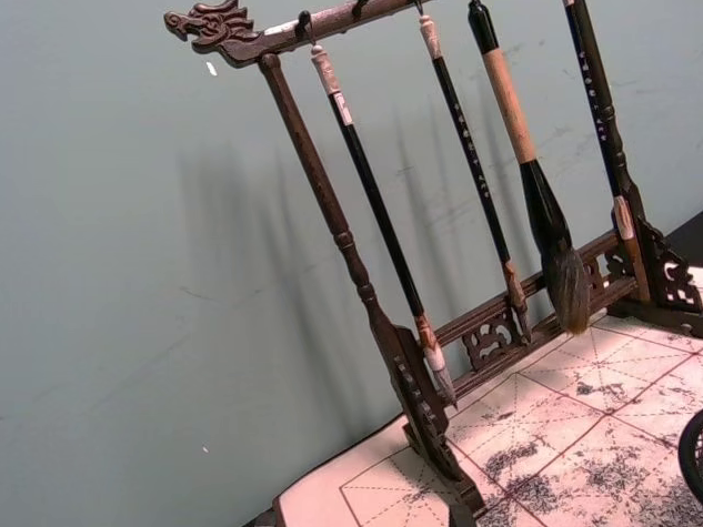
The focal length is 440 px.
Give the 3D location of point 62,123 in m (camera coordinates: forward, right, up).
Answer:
(0.318, -0.212, 0.103)

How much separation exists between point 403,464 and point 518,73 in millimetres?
369

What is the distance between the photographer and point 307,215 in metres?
0.382

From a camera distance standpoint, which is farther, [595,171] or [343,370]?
[595,171]

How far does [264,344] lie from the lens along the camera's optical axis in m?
0.388

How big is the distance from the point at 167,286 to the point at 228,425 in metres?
0.135

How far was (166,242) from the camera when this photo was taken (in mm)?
351

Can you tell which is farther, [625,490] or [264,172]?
[264,172]

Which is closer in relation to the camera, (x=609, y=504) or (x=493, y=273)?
(x=609, y=504)

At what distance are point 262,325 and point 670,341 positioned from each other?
31.3cm

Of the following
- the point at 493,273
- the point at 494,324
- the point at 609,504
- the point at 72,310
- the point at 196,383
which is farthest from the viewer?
the point at 493,273

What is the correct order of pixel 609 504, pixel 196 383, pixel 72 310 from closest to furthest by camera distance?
pixel 609 504 < pixel 72 310 < pixel 196 383

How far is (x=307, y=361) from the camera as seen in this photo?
0.402 metres

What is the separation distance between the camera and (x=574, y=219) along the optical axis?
1.525 ft

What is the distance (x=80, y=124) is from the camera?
32.2 cm

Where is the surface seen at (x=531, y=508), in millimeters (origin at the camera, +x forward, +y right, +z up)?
(238, 98, -134)

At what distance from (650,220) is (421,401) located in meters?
0.392

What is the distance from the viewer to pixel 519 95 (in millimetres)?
426

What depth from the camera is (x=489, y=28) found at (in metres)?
0.278

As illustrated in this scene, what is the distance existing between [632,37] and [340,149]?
1.150 ft

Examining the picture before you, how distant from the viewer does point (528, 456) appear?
0.865 ft

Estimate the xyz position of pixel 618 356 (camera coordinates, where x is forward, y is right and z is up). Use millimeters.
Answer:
(307, 189, -66)

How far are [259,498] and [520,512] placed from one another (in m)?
0.256
